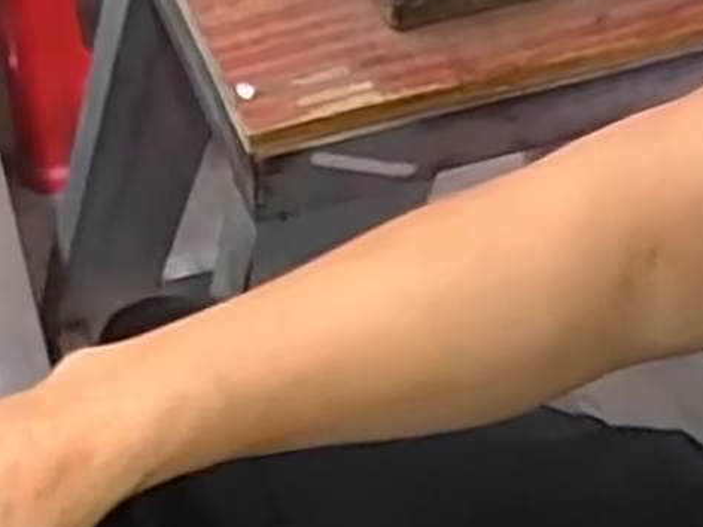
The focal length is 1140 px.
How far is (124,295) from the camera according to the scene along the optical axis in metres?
1.043

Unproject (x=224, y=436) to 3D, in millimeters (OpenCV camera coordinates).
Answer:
(-39, 53, 352)

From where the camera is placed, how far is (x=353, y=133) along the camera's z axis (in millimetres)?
557

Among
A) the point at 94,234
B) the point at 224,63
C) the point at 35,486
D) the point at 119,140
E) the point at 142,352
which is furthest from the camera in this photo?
the point at 94,234

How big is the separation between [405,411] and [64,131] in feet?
3.577

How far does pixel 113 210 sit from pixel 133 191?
0.082ft

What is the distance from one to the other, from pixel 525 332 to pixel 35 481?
0.540 feet

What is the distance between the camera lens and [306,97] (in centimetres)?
55.0

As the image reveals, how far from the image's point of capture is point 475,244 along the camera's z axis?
0.375 m

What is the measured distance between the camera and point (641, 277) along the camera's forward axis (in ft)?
1.309

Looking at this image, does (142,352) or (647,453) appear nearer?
(142,352)

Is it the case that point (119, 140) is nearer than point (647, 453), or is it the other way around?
point (647, 453)

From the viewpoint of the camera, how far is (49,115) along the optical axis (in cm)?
139.2

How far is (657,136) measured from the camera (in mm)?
389

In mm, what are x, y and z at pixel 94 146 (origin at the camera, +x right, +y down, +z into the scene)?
(-200, -91, 871)

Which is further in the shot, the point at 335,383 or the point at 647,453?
the point at 647,453

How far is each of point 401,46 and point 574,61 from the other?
3.39 inches

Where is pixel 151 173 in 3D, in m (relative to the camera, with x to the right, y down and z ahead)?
(-0.162, -0.073, 0.909)

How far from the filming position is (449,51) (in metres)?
0.573

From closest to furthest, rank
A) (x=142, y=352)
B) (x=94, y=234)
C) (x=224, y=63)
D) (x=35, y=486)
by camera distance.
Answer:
(x=35, y=486), (x=142, y=352), (x=224, y=63), (x=94, y=234)

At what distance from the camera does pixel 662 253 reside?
389mm

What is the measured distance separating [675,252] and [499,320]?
6.2cm

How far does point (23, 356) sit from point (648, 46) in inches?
14.12
